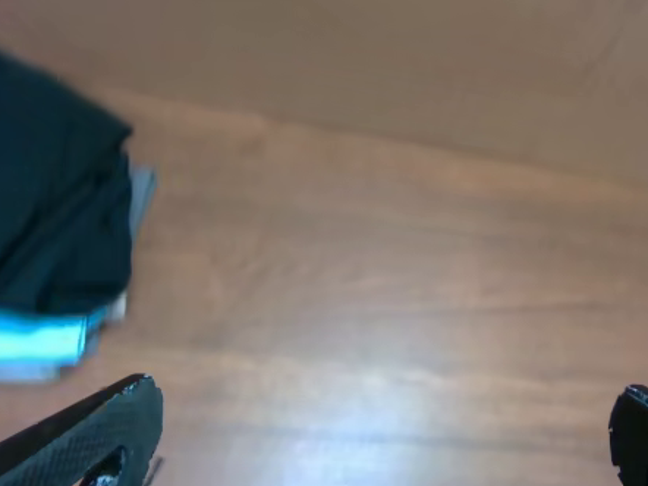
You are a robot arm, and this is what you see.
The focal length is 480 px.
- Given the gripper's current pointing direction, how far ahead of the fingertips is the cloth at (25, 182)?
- 30.7 centimetres
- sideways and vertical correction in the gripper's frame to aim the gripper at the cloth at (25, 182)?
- Left by 31.1 centimetres / down by 6.5 centimetres
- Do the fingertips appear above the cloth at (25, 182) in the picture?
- No
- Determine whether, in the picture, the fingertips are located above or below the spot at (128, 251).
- Below
